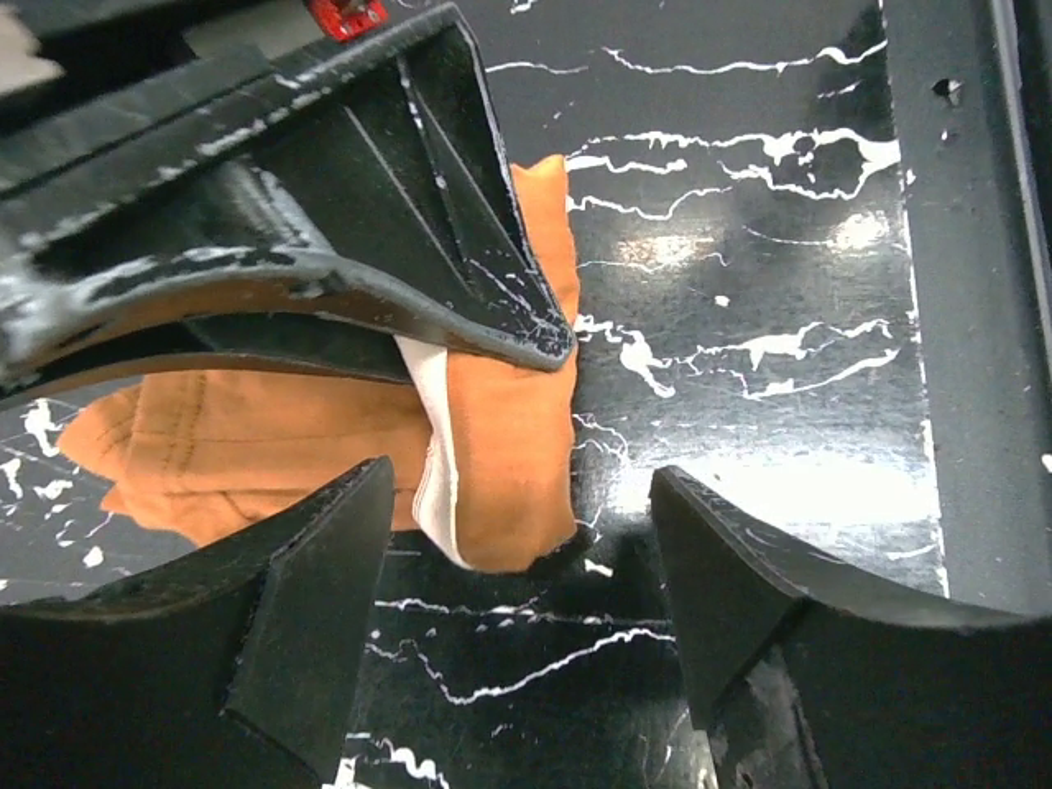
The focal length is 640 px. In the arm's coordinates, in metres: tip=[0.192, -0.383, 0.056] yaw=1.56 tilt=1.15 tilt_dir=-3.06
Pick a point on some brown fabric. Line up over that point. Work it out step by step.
Brown fabric: pixel (206, 452)
Spot straight below the gripper: (520, 483)
Offset right in the image: about -0.093 m
Offset up in the image: about 0.012 m
Image right, in the arm's axes = (cos(yaw), sin(yaw)) = (cos(1.56), sin(1.56)) = (0.011, 1.000)
Image up, in the arm's axes = (-sin(yaw), cos(yaw)) = (-1.000, 0.011)
Move = offset right * image right + offset up * image up = -0.093 * (0.011, 1.000) + 0.012 * (-1.000, 0.011) = (-0.013, -0.093) m
New position = tip + move = (0.192, -0.383) + (-0.013, -0.093) = (0.179, -0.476) m
Distance to move = sqrt((-0.013)^2 + (-0.093)^2) = 0.094 m
Lined up to begin with (within 0.02 m)? 0.094 >= 0.02, so no
